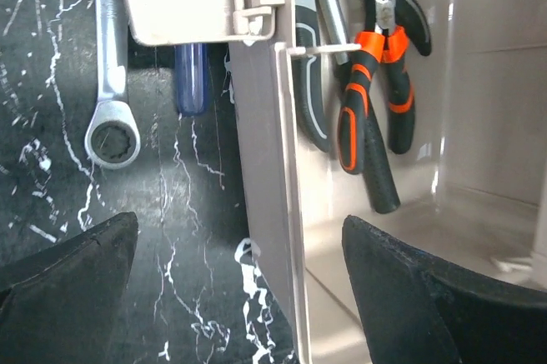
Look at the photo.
fingertip distance (the blue handle at (189, 53)): 11.8 cm.
left/right shift for the silver wrench at (111, 143): Left 8.0 cm.
side shift to align with the toolbox at (506, 138): Right 19.9 cm.
the silver wrench at (111, 143) offset from the gripper tips along pointing direction: 7.9 cm.
